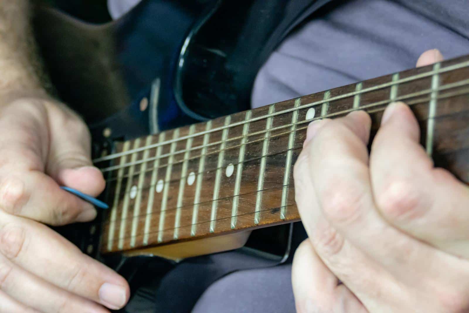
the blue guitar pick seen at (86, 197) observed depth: 0.299 meters
